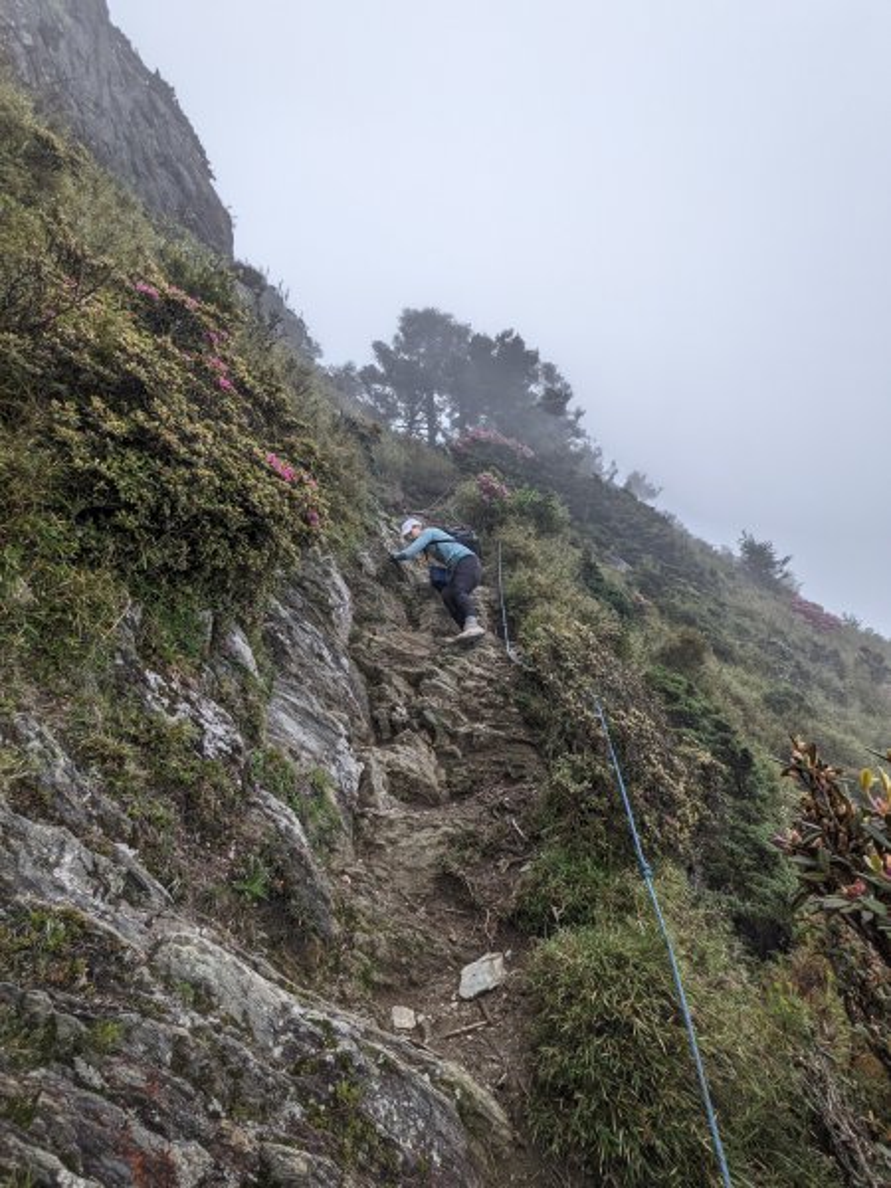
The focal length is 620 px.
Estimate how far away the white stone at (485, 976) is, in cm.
391.2
